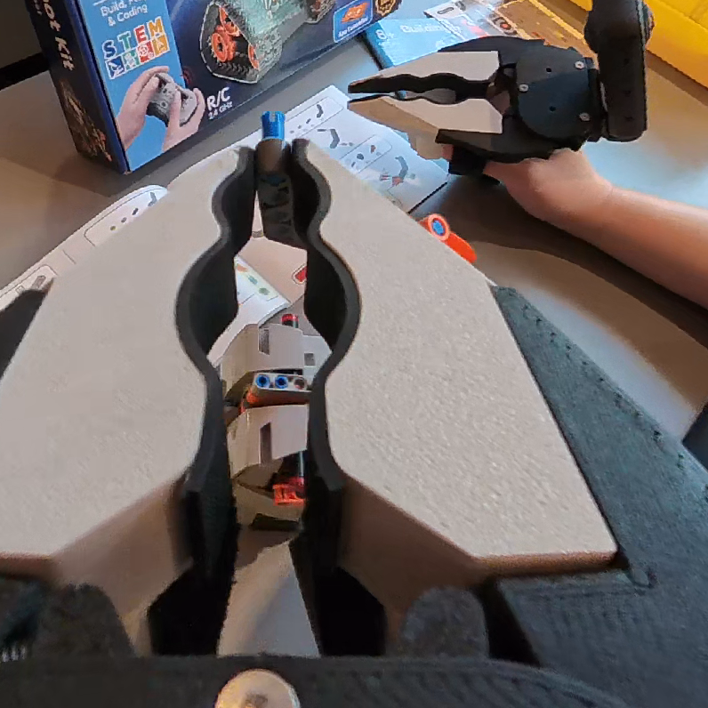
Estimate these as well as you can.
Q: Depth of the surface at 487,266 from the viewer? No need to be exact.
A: 52 cm.
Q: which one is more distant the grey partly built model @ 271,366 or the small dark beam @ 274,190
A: The grey partly built model.
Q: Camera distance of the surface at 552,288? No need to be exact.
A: 53 cm.
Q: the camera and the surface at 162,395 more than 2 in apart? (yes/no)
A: Yes.
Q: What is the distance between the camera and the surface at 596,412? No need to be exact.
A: 8 cm.
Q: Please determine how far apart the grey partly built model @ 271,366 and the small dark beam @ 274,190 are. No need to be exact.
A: 18 cm.
